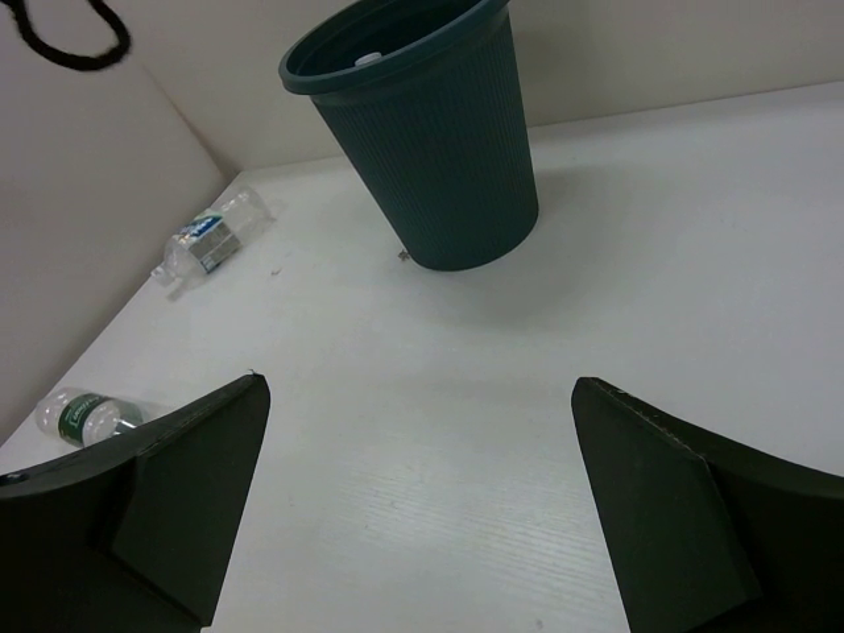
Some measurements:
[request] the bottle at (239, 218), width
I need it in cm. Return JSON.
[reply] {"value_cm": 7.3}
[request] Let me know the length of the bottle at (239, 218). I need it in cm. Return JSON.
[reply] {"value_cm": 21.7}
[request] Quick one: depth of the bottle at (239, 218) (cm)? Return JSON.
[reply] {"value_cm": 80.5}
